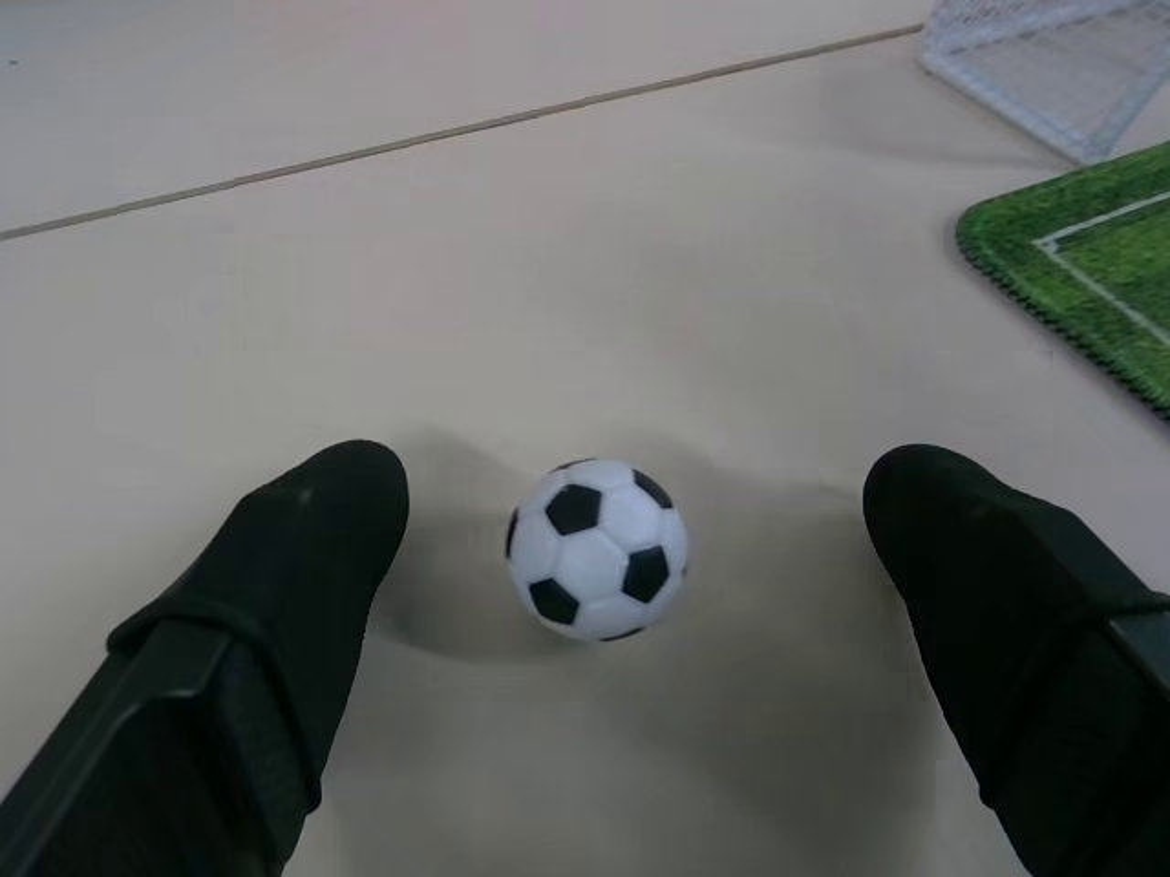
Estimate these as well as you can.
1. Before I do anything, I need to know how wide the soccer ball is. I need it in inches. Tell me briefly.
My estimate is 0.9 inches.
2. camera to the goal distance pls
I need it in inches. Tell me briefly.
Maybe 6.9 inches.
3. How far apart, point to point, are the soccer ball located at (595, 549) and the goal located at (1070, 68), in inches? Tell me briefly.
I'd say 7.2 inches.
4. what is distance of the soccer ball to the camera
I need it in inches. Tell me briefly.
I'd say 3.3 inches.
